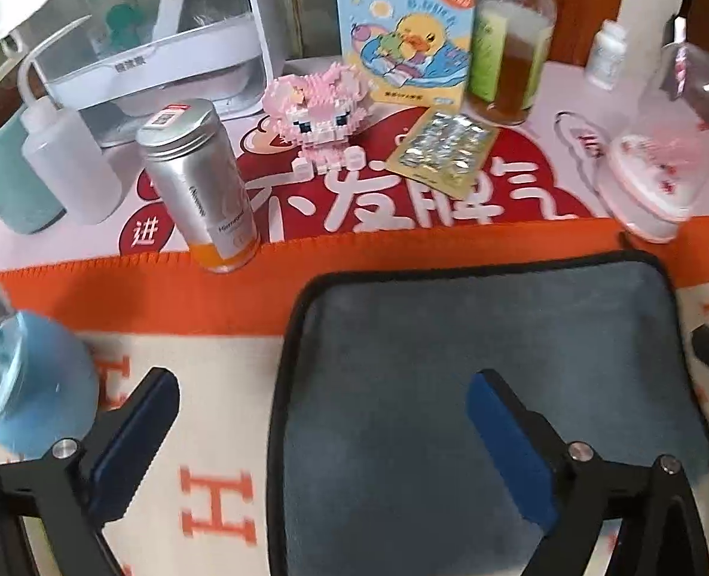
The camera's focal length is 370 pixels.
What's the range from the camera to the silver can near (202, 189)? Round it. roughly 19 cm
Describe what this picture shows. Two grippers reach over a table with a dark grey mat on it, with a silver can, a pink block figure, a box with a cartoon duck and other small items along the back.
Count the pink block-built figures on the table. There is one pink block-built figure.
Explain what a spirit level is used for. A spirit level is used to check whether a surface is perfectly horizontal or vertical.
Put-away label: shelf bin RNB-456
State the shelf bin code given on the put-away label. The shelf bin code is RNB-456.
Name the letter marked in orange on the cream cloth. The letter H.
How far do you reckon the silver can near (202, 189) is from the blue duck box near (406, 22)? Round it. roughly 23 cm
